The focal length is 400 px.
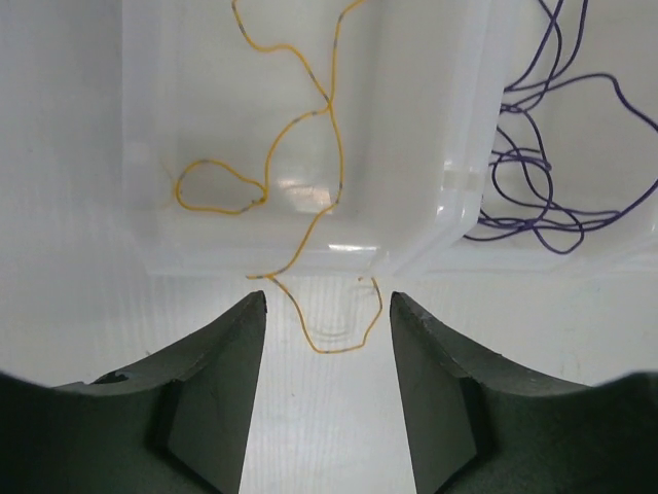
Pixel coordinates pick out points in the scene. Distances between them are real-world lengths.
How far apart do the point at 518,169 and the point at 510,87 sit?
1.89 inches

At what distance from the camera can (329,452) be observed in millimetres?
275

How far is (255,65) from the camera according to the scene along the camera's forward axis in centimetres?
19.5

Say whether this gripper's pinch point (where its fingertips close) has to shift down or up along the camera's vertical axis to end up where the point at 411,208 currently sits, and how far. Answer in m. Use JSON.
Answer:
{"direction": "up", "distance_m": 0.037}

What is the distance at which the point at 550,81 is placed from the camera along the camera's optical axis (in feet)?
0.775

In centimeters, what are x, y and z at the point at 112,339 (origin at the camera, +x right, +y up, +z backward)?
(-11.7, -4.6, -21.4)

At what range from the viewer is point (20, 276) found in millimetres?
194

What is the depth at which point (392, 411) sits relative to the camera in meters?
0.280

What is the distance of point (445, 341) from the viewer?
0.311ft

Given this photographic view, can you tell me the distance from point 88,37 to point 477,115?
0.554 feet

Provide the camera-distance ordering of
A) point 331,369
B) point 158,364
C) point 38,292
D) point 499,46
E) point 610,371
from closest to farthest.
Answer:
point 158,364
point 499,46
point 38,292
point 331,369
point 610,371

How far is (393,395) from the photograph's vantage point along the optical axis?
0.908 feet

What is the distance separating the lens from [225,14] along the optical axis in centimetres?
18.6

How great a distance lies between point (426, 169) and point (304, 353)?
0.140 metres

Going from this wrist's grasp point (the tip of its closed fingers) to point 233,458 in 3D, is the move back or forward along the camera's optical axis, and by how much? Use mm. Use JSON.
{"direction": "back", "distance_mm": 48}

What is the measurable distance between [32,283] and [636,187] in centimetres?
30.3

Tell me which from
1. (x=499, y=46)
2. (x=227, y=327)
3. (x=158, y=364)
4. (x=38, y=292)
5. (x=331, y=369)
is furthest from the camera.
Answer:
(x=331, y=369)

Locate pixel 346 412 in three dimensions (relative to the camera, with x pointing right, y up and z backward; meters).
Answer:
(0.010, -0.106, -0.270)

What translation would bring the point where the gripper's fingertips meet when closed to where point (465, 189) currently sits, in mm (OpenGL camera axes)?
(54, 42, -9)

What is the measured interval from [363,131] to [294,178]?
45 mm

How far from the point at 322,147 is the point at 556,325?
0.737 feet

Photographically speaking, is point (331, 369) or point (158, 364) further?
point (331, 369)

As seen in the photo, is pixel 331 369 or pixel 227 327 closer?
pixel 227 327

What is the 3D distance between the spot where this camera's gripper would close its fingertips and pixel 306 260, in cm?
4.2

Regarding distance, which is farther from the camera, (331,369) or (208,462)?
(331,369)

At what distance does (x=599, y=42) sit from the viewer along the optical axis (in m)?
0.223

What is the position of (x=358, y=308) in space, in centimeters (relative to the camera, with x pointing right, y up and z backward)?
(1.7, -3.4, -25.0)
